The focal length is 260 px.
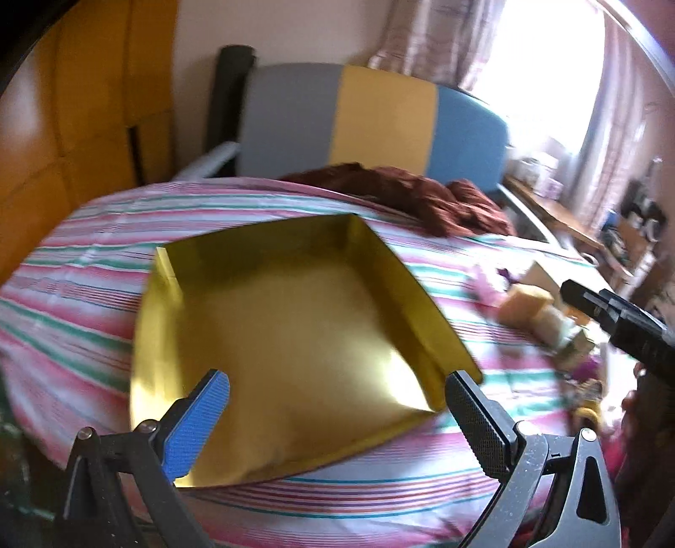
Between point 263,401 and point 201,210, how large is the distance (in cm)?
38.0

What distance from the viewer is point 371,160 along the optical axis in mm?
884

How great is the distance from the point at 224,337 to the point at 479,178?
3.649 feet

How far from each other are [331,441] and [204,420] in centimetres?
13.8

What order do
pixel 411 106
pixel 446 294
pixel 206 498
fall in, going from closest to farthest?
pixel 206 498, pixel 446 294, pixel 411 106

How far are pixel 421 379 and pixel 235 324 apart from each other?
20.1 centimetres

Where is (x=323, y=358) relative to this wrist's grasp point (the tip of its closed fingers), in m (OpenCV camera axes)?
(-0.012, 0.027, 0.116)

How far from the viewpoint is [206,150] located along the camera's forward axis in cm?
92.4

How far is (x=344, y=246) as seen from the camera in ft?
1.201

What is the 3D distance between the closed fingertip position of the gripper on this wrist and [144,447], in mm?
98

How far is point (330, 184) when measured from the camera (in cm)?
58.4

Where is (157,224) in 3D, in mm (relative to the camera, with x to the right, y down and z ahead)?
(-329, -132, 383)

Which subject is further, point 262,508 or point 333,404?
point 333,404

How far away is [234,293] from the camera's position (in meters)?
0.289

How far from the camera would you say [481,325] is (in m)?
0.300

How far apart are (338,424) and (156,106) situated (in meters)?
1.427

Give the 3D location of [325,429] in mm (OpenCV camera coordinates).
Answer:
(-9, 113, 197)

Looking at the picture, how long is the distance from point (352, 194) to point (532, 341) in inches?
17.15

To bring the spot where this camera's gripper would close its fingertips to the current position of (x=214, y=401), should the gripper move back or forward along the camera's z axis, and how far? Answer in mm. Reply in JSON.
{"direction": "back", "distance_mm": 37}

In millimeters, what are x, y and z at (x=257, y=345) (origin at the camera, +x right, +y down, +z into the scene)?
(-78, 49, 246)

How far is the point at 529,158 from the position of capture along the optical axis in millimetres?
1051

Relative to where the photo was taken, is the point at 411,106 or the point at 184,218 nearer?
the point at 184,218

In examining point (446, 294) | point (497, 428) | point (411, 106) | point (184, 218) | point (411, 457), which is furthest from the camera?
point (411, 106)

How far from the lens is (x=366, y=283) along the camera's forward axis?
32.6cm

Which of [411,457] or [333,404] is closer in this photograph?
[411,457]

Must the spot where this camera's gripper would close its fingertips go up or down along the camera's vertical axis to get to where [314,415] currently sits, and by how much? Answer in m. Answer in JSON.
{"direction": "down", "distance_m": 0.068}

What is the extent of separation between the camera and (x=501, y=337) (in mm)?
289
